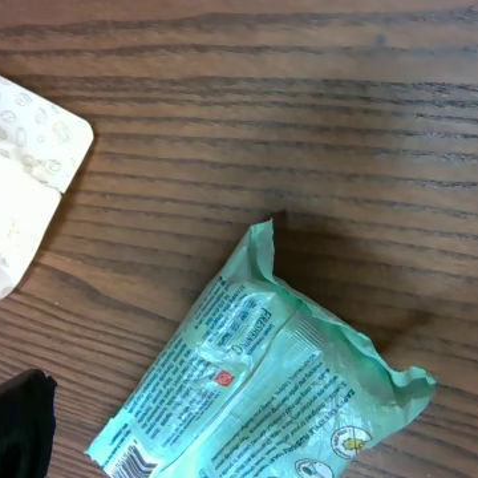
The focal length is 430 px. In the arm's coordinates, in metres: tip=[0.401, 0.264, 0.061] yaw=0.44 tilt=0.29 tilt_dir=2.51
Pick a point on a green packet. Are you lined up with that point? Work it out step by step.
Green packet: at (268, 393)
Spot straight below the gripper: (299, 333)
Offset right in the image ≈ -0.009 m
Offset up in the image ≈ -0.020 m
Image right, in the arm's axes = (cos(yaw), sin(yaw)) = (cos(0.44), sin(0.44)) = (0.905, 0.426)
Image up, in the arm's axes = (-sin(yaw), cos(yaw)) = (-0.426, 0.905)
Move = offset right × image right + offset up × image up = -0.009 × (0.905, 0.426) + (-0.020) × (-0.426, 0.905) = (0.000, -0.022) m
New position = tip + move = (0.401, 0.264) + (0.000, -0.022) = (0.401, 0.242) m
Length of the move = √(0.000² + (-0.022)²) = 0.022 m
Lined up (within 0.02 m)? 0.022 ≥ 0.02, so no
